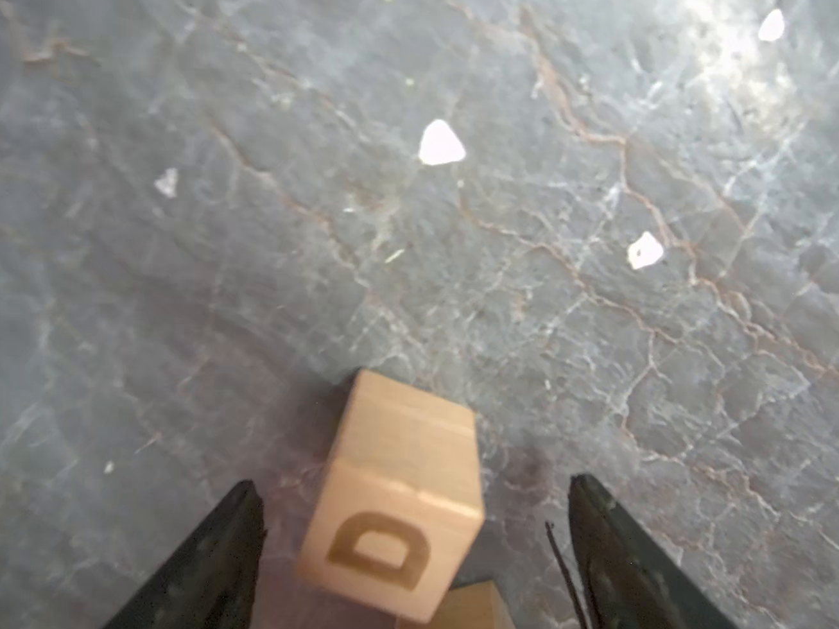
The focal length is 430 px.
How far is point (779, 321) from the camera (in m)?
0.095
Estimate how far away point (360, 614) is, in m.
0.131
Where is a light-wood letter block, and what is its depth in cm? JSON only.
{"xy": [401, 504], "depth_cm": 8.1}
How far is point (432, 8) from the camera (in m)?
0.081
